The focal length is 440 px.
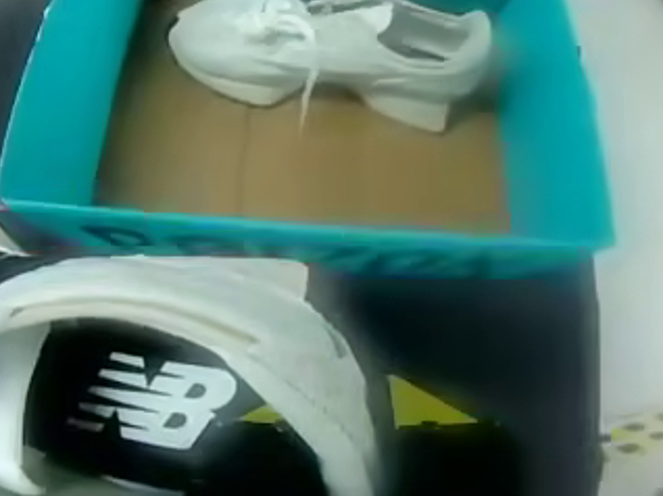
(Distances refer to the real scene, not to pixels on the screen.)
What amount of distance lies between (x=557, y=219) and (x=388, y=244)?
166mm

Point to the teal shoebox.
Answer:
[305, 240]

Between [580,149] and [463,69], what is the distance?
0.371 ft

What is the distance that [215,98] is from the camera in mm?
389

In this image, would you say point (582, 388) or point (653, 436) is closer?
point (582, 388)

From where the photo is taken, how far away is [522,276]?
1.301ft

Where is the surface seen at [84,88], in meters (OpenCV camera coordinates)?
(-0.208, -0.127, 0.307)

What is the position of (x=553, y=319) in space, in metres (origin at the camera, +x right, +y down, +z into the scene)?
(0.224, 0.077, 0.405)

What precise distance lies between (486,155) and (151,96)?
0.335 m

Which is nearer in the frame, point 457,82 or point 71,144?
point 71,144

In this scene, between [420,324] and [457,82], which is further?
[420,324]

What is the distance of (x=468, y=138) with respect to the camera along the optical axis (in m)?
0.413

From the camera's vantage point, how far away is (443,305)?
394 mm

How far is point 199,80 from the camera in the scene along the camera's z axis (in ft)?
1.231

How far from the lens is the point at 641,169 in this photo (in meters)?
1.345

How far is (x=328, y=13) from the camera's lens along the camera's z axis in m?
0.317

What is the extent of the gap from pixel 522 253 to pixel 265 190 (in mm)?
221

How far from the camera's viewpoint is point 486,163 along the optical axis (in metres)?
0.411
